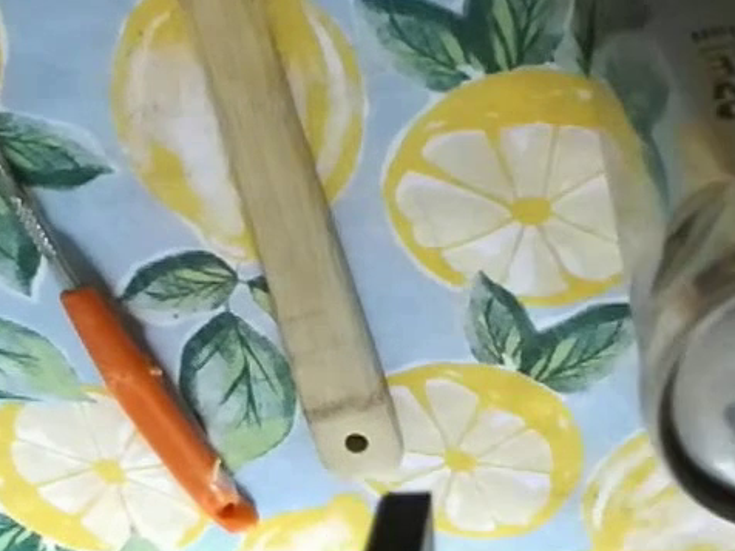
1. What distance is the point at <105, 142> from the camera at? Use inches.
Roughly 13.2 inches.
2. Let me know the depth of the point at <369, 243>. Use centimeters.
Roughly 34.1 centimeters.
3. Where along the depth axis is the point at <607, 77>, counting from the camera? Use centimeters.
Roughly 28.3 centimeters.
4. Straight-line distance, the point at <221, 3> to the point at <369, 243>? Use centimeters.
Roughly 7.9 centimeters.
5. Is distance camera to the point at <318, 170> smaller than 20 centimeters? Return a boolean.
False
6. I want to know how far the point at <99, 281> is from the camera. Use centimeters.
Roughly 35.8 centimeters.
